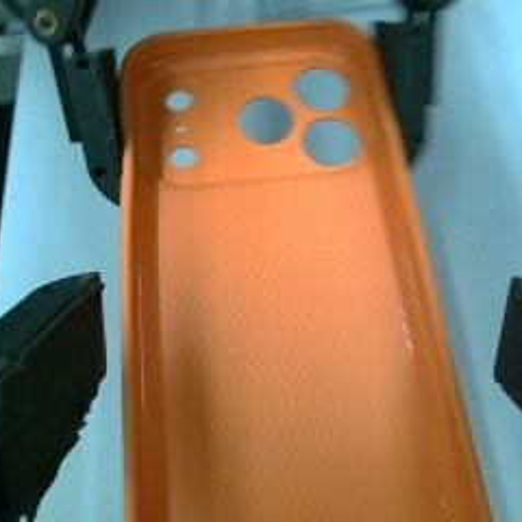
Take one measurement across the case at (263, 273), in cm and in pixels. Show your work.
Actual size ≈ 7.5 cm
Opposite edges: (120, 276), (431, 270)
Size in pixels = √((431 - 120)² + (276 - 270)²) = 311 px
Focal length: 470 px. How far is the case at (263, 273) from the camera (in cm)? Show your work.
Distance from the camera = focal length · actual size / size in pixels = 470 · 7.5 / 311 = 11.3 cm
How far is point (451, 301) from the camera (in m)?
0.194
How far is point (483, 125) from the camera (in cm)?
22.2
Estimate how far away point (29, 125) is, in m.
0.243
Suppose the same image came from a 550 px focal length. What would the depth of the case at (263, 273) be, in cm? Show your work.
Distance from the camera = focal length · actual size / size in pixels = 550 · 7.5 / 311 = 13.3 cm
